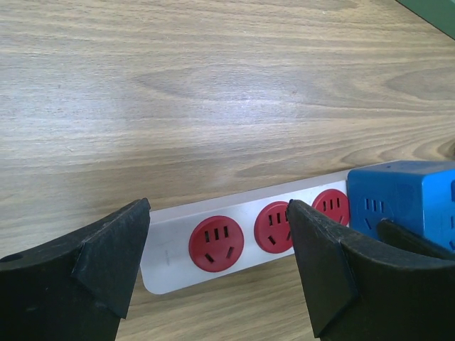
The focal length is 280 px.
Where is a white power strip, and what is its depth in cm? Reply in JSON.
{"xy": [168, 268], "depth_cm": 16.9}
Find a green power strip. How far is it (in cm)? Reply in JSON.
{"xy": [438, 12], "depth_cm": 24.7}
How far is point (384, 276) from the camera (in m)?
0.061
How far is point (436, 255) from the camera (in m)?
0.140
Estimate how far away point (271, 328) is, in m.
0.234
